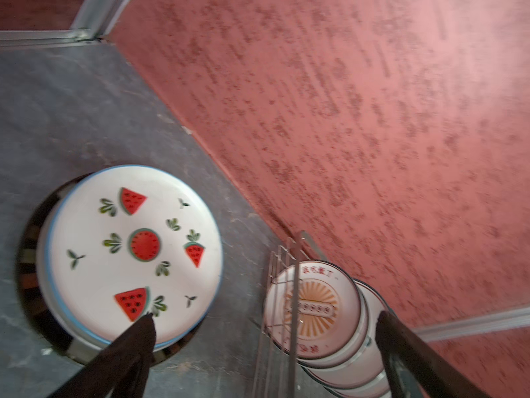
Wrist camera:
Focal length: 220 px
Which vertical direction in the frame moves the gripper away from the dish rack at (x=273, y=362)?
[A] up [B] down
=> A
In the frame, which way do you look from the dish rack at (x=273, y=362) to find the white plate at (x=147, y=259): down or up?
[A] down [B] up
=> B
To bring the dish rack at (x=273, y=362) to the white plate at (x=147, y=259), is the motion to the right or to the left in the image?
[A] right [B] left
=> B
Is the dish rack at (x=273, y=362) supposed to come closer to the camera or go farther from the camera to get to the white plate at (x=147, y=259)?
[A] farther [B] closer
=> B
